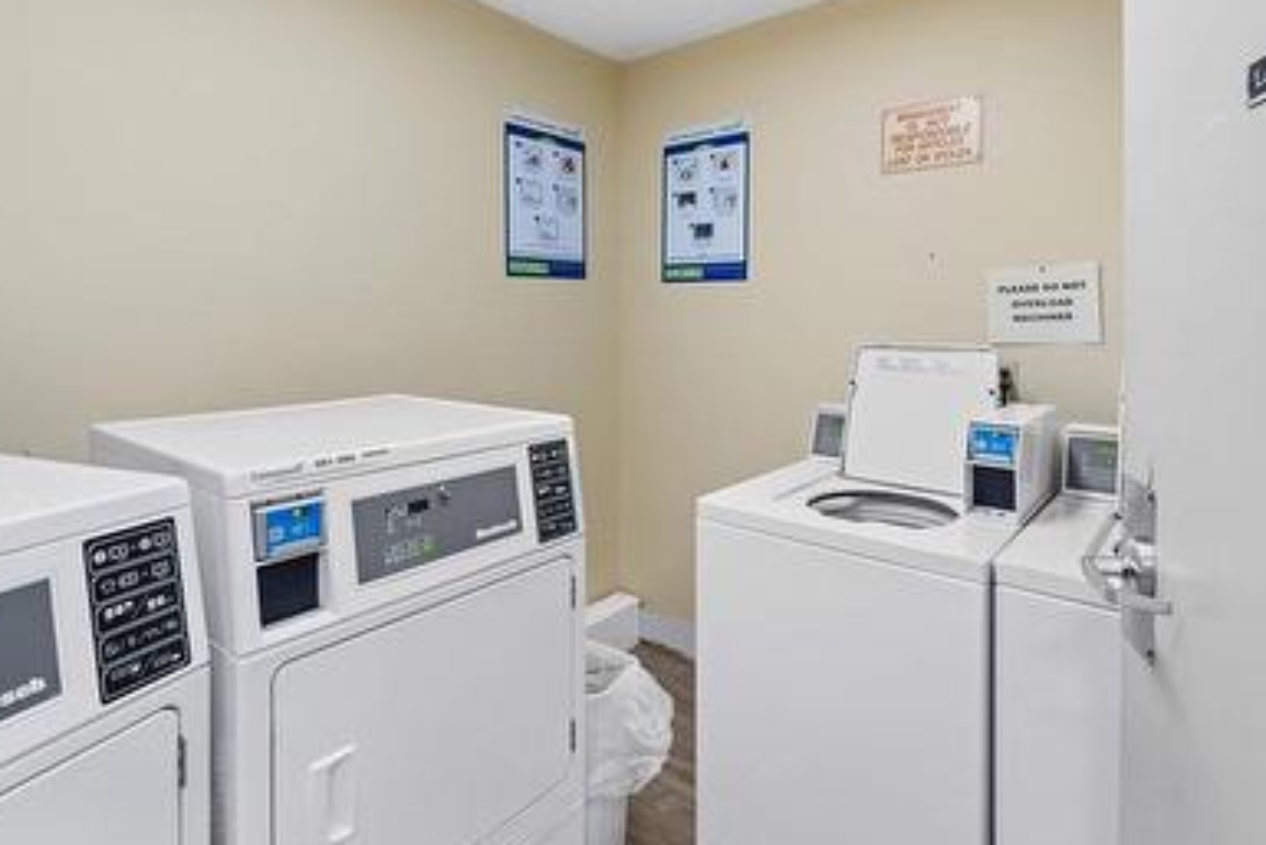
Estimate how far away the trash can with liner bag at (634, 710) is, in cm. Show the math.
Opposite edges: (626, 650), (628, 797)
Real span ≈ 34.7 cm
Span in the image = √((628 - 626)² + (797 - 650)²) = 147 px
Focal length ≈ 710 px
Depth = focal length × real span / span in the image = 710 × 34.7 / 147 = 167.6 cm
